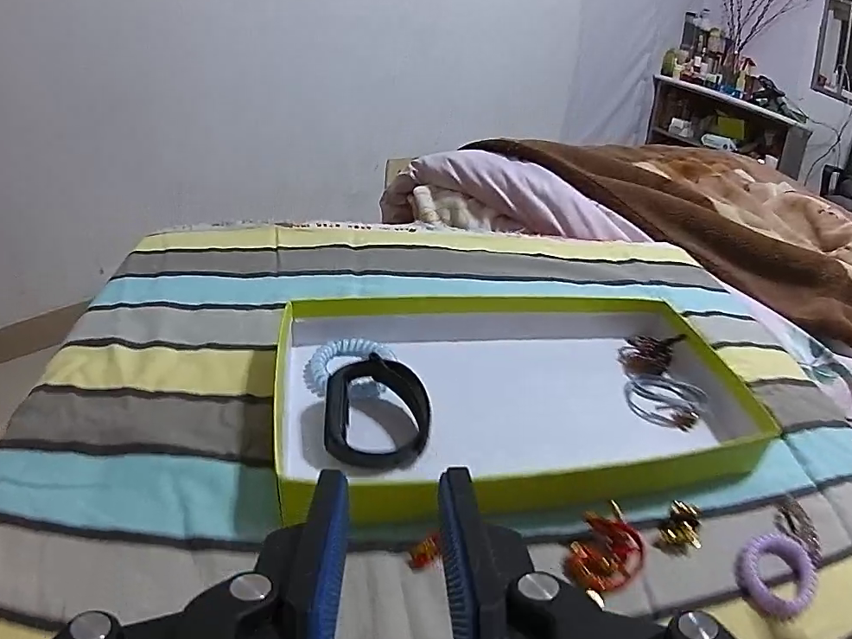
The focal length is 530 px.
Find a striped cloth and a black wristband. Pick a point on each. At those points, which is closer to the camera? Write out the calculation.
Striped cloth: at (127, 484), depth ~ 23.3 cm
Black wristband: at (391, 374), depth ~ 28.4 cm
Comparison: 23.3 < 28.4
Closer to the camera: striped cloth
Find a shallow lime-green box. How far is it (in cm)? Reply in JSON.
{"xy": [525, 382], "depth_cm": 32.4}
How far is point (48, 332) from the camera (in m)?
1.149
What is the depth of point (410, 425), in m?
0.285
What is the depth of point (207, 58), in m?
1.078
